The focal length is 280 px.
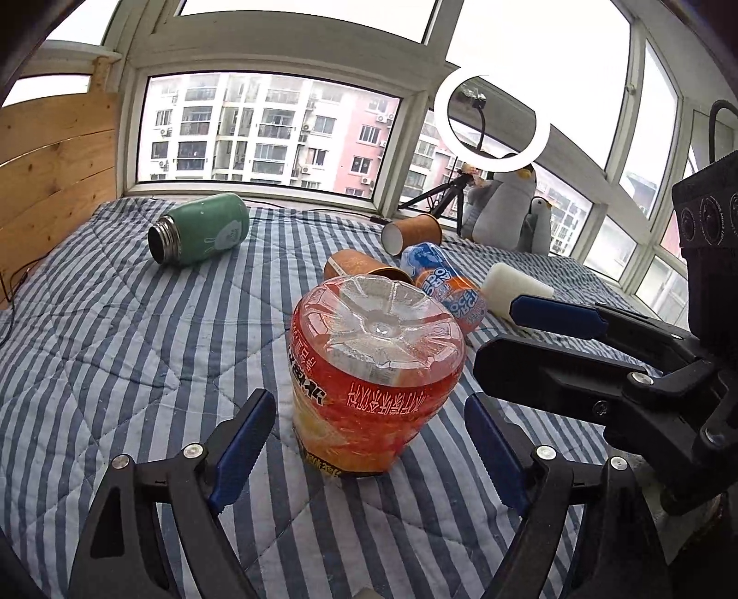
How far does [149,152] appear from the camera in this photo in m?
0.465

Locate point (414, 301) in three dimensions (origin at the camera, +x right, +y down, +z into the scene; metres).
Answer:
(0.023, -0.006, 0.147)

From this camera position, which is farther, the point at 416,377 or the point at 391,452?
the point at 391,452

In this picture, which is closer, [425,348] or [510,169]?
[425,348]

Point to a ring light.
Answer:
[491, 120]

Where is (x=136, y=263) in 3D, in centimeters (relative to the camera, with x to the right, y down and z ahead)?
(-28.5, -6.1, 25.8)

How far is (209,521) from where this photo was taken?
43 millimetres

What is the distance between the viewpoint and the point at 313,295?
133 mm

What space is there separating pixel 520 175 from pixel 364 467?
2.525 ft

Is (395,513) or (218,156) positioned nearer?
(395,513)

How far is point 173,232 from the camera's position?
0.246 m

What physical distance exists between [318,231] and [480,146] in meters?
0.420

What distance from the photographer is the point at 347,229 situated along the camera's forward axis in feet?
1.668

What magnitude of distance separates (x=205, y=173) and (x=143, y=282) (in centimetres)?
48.3

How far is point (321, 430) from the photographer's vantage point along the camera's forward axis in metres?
0.128

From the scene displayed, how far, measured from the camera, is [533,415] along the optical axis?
230 millimetres

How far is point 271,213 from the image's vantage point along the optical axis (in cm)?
47.5

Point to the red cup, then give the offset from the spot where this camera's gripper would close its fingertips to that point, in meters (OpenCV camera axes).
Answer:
(376, 369), offset (0.003, -0.014, -0.025)

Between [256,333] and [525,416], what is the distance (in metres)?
0.259

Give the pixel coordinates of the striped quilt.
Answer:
(116, 369)
